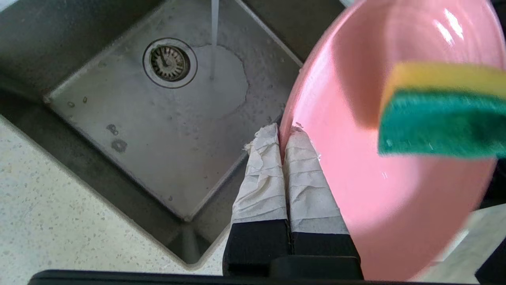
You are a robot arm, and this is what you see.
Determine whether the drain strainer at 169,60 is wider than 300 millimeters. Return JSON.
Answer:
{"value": false}
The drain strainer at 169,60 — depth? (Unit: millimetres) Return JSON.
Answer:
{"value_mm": 587}
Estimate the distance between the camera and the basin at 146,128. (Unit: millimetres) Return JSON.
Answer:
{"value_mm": 553}
